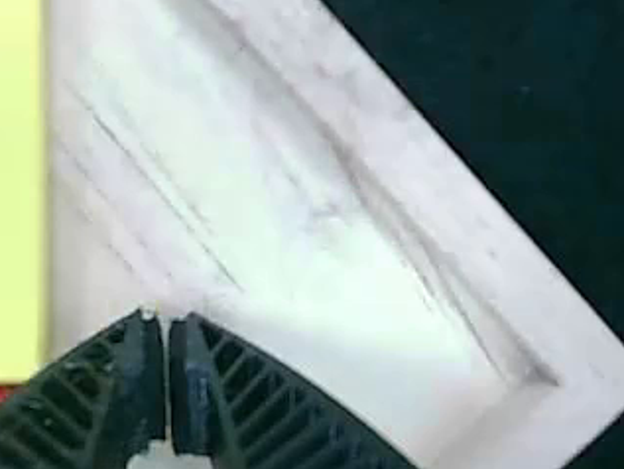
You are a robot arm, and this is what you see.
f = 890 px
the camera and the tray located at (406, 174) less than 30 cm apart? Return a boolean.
true
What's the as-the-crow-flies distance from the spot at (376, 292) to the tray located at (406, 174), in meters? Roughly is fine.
about 0.02 m
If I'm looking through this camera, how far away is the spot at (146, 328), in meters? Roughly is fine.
about 0.12 m
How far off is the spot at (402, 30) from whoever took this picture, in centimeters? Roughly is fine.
about 13 cm
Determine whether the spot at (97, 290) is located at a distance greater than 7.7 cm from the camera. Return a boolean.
true
